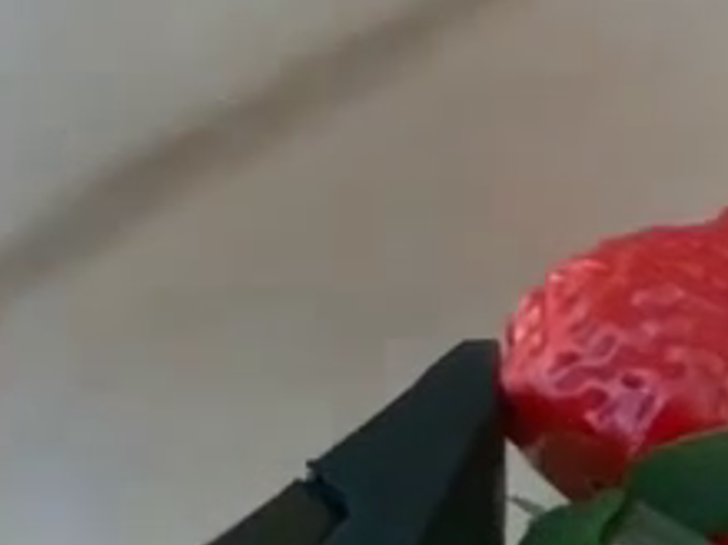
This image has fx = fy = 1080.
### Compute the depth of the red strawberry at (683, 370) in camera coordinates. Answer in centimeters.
Roughly 8.4 cm from the viewpoint.

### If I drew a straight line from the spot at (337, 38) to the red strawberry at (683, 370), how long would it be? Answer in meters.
Somewhere around 0.060 m.

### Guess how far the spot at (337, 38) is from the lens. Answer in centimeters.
Close to 12.4 cm.

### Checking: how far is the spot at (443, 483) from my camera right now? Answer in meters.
That's 0.076 m.

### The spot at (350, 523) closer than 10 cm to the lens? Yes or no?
yes

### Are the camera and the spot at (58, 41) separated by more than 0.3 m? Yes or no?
no

